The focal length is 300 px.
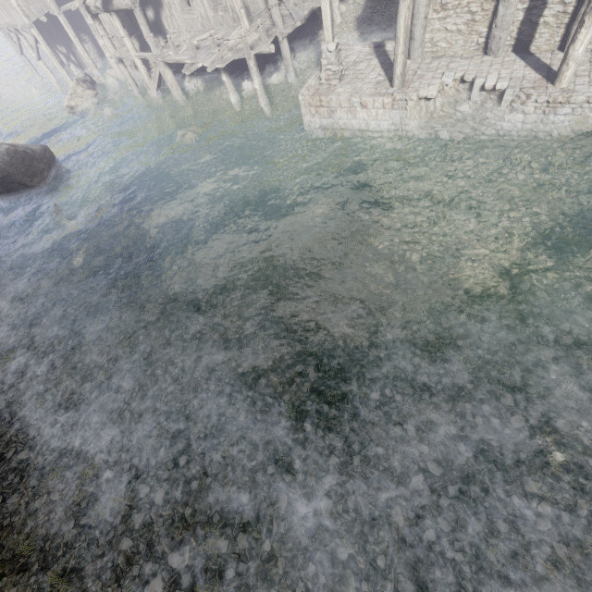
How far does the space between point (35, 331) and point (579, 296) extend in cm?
1542

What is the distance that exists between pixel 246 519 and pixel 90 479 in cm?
374

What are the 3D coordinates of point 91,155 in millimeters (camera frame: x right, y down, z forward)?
(-12330, -8433, 17812)

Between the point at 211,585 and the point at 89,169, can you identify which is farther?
the point at 89,169

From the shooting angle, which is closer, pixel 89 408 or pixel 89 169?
pixel 89 408

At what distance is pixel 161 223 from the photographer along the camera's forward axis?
480 inches

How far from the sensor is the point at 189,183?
13398 mm

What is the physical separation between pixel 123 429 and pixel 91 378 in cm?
216

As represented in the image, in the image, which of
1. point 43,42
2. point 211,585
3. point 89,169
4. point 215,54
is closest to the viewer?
point 211,585

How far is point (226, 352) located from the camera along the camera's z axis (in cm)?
796

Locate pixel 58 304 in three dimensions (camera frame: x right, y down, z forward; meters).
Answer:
(-8.37, 0.31, 10.45)

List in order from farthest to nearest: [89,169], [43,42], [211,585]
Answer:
[43,42], [89,169], [211,585]

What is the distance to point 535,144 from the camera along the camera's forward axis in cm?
925

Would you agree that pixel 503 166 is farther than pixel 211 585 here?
Yes

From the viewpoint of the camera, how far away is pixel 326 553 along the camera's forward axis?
5.08 meters

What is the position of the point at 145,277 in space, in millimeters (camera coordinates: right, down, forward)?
(-5288, -635, 10414)

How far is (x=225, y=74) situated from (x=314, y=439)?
16.6 metres

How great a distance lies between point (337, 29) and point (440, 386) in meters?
19.1

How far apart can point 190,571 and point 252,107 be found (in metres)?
17.8

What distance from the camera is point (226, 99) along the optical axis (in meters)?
16.6

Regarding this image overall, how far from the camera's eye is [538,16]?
9211mm

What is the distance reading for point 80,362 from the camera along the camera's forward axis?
8812 mm

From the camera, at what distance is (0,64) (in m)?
38.1
